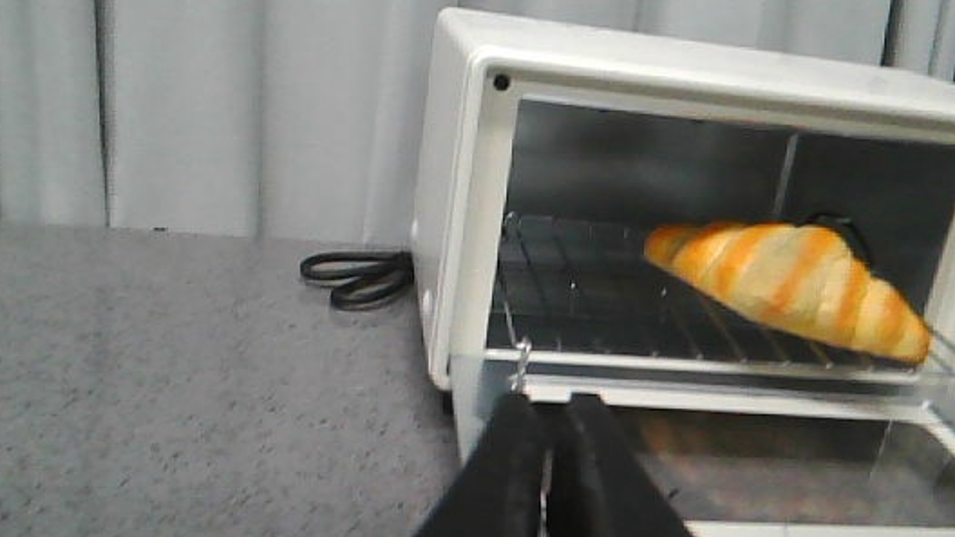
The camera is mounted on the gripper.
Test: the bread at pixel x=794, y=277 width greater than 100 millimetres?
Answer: no
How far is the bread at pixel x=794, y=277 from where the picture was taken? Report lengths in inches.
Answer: ~18.4 inches
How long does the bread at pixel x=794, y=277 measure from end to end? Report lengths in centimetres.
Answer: ~14.6 centimetres
